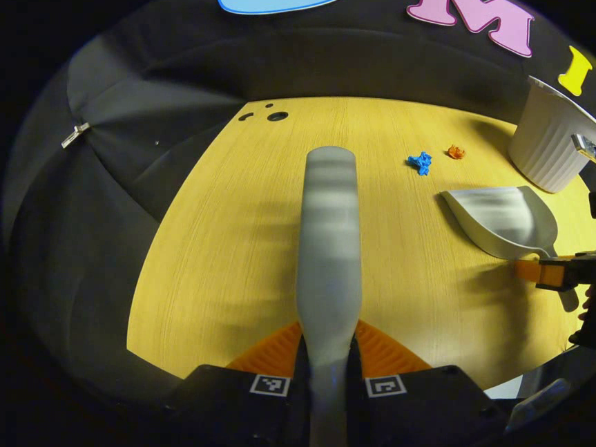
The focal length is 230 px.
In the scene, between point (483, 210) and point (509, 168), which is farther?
point (509, 168)

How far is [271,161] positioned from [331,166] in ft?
0.91

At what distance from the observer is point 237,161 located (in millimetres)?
412

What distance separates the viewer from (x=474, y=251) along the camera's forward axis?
9.08 inches

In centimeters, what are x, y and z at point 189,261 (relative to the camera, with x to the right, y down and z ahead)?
(-16.0, 6.2, 29.2)

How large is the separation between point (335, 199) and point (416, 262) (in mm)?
180

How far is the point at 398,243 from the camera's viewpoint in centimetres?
26.3

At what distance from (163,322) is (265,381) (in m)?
0.26

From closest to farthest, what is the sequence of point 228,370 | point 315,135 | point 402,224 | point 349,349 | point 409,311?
point 228,370 < point 349,349 < point 409,311 < point 402,224 < point 315,135

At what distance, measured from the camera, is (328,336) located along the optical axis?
103 millimetres

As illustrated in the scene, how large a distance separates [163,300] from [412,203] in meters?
0.40

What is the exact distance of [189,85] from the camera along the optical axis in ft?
1.50

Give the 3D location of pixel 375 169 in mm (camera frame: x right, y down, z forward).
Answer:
(130, -105, 348)

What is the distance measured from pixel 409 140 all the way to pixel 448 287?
1.121ft

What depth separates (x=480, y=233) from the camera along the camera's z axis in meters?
0.22

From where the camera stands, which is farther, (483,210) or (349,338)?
(483,210)

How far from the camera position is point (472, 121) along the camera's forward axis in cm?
42.0

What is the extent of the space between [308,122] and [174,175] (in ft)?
1.52

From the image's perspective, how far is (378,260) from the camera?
25.5 cm

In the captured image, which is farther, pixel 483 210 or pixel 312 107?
pixel 312 107

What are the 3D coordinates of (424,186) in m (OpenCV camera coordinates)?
(0.204, -0.068, 0.312)

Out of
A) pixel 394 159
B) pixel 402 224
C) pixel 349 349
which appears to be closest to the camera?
pixel 349 349

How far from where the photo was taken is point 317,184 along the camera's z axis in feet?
0.46
